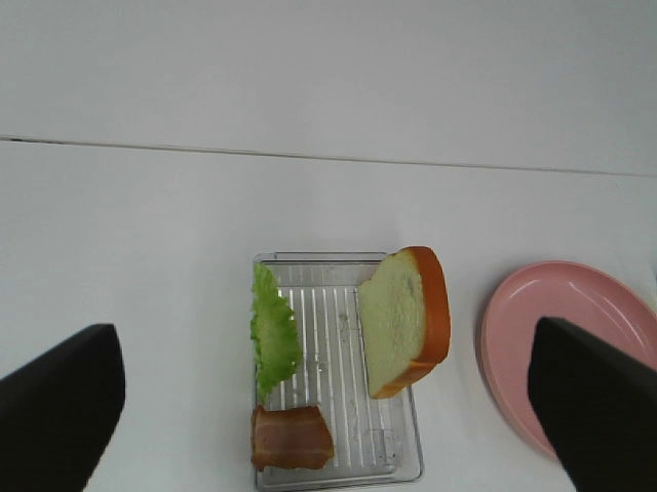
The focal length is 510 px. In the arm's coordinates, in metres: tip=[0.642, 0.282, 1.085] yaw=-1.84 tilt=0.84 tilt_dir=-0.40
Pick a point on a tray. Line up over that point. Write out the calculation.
Tray: pixel (375, 435)
Spot straight below the gripper: (256, 443)
Error right in the picture ≈ 0.106 m
Error up in the picture ≈ 0.008 m
Picture right, in the arm's axes = (cos(yaw), sin(yaw)) = (cos(-1.84), sin(-1.84)) = (-0.266, -0.964)
Picture up, in the arm's axes = (-sin(yaw), cos(yaw)) = (0.964, -0.266)
Move = error right × picture right + error up × picture up = 0.106 × (-0.266, -0.964) + 0.008 × (0.964, -0.266) = (-0.020, -0.104) m
New position = tip + move = (0.642, 0.282) + (-0.020, -0.104) = (0.622, 0.178) m
Length of the move = √((-0.020)² + (-0.104)²) = 0.106 m
Lined up before moving (within 0.02 m)? 0.106 ≥ 0.02, so no
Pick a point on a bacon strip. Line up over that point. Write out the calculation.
Bacon strip: pixel (291, 438)
Spot straight below the gripper: (256, 443)
Error right in the picture ≈ 0.031 m
Error up in the picture ≈ 0.005 m
Picture right, in the arm's axes = (cos(yaw), sin(yaw)) = (cos(-1.84), sin(-1.84)) = (-0.266, -0.964)
Picture up, in the arm's axes = (-sin(yaw), cos(yaw)) = (0.964, -0.266)
Move = error right × picture right + error up × picture up = 0.031 × (-0.266, -0.964) + 0.005 × (0.964, -0.266) = (-0.003, -0.031) m
New position = tip + move = (0.642, 0.282) + (-0.003, -0.031) = (0.639, 0.251) m
Length of the move = √((-0.003)² + (-0.031)²) = 0.031 m
Lined up before moving (within 0.02 m)? 0.031 ≥ 0.02, so no
